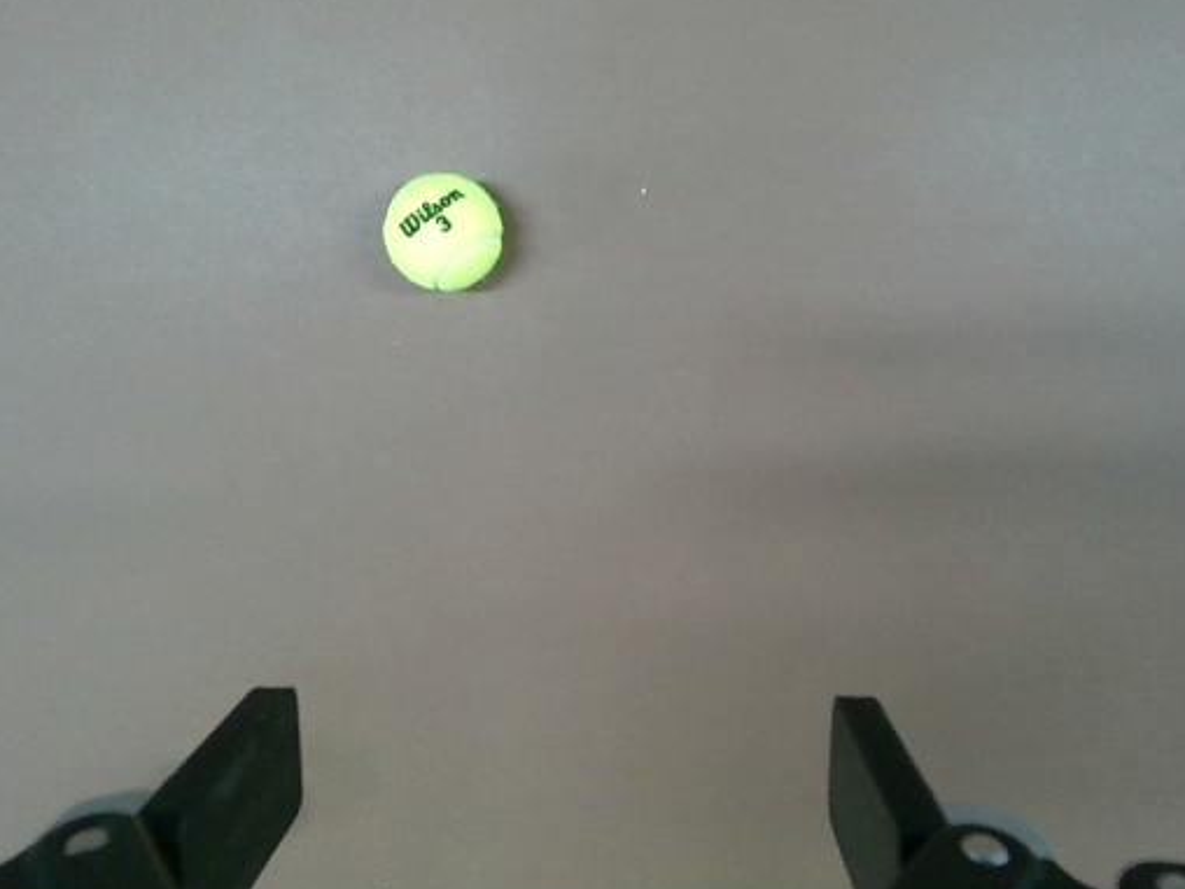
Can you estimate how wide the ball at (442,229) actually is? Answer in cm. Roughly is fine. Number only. 7
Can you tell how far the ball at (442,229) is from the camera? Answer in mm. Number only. 504
